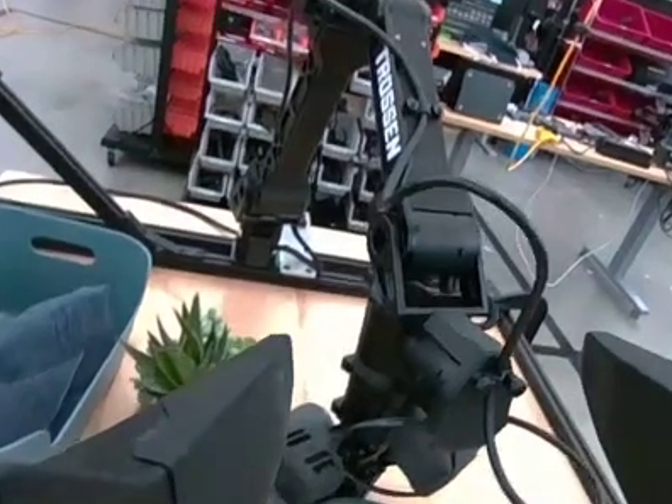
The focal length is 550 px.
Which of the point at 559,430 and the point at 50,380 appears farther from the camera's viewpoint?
the point at 559,430

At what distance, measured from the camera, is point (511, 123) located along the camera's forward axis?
249.9 cm

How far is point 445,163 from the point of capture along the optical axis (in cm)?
40.3

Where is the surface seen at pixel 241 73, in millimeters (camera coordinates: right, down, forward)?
(-374, -717, 2256)

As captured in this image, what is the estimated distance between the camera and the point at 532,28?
4.909 m

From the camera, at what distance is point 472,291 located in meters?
0.378

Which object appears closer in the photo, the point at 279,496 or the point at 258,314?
the point at 279,496

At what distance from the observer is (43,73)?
11.739 feet

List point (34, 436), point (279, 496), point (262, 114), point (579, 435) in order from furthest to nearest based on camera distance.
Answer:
1. point (262, 114)
2. point (579, 435)
3. point (279, 496)
4. point (34, 436)

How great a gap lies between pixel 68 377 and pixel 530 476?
17.84 inches

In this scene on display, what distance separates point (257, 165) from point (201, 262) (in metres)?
0.151

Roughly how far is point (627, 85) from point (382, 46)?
5.544 m

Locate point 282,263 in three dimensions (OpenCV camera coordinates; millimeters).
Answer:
(-72, 17, 766)

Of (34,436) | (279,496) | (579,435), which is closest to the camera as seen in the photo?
(34,436)

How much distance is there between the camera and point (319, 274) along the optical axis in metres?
0.778

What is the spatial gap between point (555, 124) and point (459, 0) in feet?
2.826

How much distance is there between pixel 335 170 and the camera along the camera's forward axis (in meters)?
2.471

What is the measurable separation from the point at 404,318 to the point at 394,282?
24 mm

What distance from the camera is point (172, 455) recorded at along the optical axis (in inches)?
2.45

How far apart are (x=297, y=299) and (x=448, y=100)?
6.212ft

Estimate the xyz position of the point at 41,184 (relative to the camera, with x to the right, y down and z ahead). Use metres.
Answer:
(-0.408, -0.094, 0.797)

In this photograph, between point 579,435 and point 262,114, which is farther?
point 262,114

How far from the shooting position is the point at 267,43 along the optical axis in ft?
7.159
